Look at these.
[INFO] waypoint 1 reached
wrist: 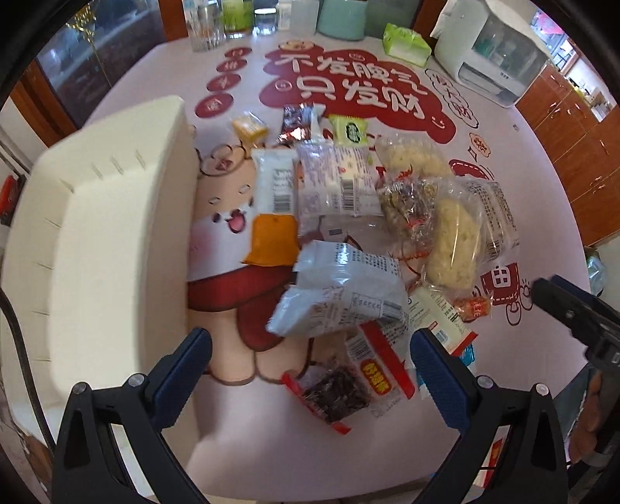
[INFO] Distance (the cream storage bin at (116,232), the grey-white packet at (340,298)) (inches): 9.4
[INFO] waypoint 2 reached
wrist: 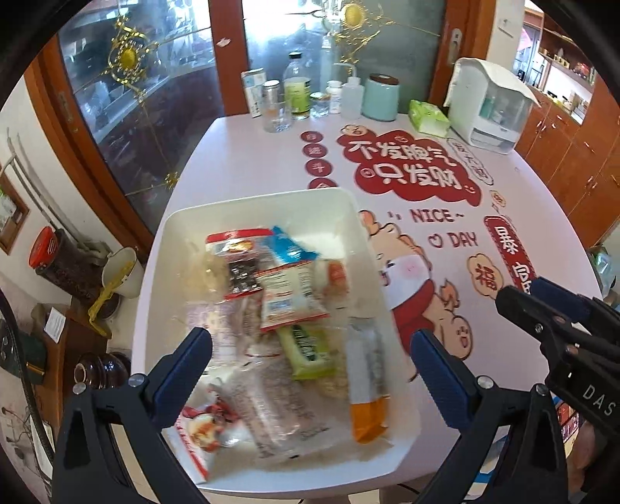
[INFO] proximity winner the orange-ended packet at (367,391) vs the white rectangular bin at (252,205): orange-ended packet
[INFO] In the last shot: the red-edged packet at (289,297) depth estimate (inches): 9.7
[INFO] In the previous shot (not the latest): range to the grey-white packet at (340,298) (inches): 5.5
